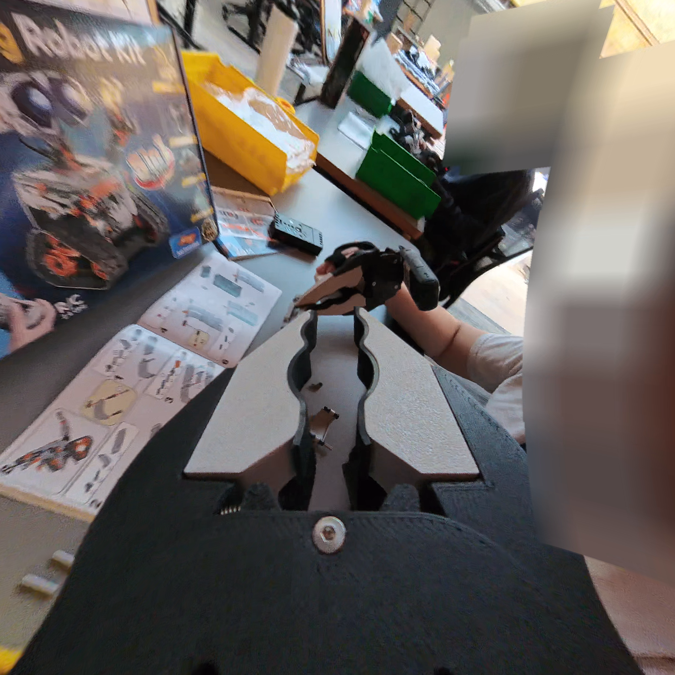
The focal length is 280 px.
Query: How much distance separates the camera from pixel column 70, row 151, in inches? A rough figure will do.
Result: 10 in
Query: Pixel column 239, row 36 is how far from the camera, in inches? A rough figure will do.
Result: 129 in
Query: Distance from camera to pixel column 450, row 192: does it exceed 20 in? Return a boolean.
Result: true
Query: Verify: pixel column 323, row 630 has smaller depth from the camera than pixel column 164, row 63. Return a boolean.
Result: true
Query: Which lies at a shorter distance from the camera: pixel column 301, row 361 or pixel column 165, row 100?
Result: pixel column 301, row 361
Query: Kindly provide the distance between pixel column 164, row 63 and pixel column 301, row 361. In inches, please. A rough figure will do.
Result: 15 in
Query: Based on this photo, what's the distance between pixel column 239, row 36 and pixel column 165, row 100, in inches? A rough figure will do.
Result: 176 in
